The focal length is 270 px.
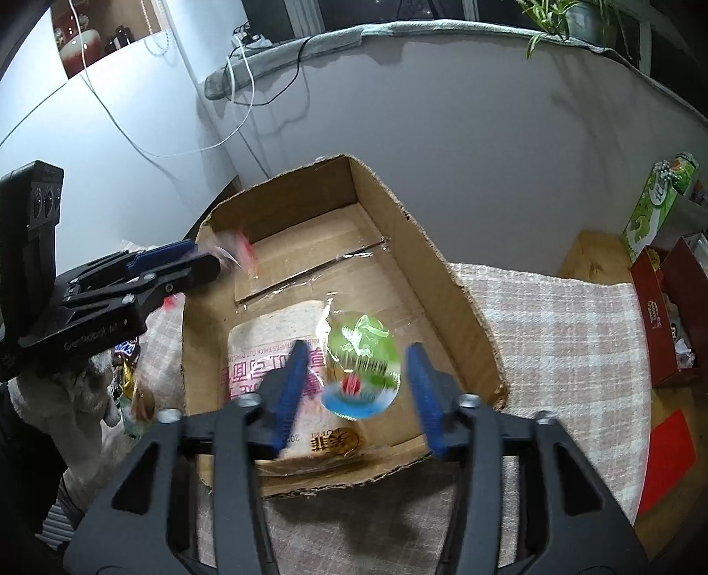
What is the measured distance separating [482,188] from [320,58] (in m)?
0.437

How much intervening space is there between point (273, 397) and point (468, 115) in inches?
21.28

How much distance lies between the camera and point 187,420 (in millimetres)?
67

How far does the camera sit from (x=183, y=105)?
0.473 meters

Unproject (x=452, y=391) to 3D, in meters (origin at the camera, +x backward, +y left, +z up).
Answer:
(-0.083, -0.033, -0.038)

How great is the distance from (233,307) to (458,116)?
49.4cm

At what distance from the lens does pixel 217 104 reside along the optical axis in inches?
20.80

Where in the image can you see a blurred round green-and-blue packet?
(361,367)

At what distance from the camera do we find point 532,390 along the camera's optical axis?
0.483ft

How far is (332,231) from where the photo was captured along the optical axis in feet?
0.886

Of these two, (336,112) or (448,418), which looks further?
(336,112)

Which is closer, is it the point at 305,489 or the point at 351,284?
the point at 305,489

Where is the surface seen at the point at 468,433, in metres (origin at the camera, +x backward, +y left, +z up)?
(-0.066, -0.033, -0.046)

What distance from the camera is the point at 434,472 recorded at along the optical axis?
133mm

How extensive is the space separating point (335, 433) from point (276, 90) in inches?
24.82

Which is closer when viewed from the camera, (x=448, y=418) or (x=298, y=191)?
(x=448, y=418)

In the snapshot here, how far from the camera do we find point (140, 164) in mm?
420

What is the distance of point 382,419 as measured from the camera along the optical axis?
157mm

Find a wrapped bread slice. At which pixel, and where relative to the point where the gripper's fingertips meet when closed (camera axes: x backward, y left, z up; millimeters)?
(270, 341), offset (-35, 55, -3)
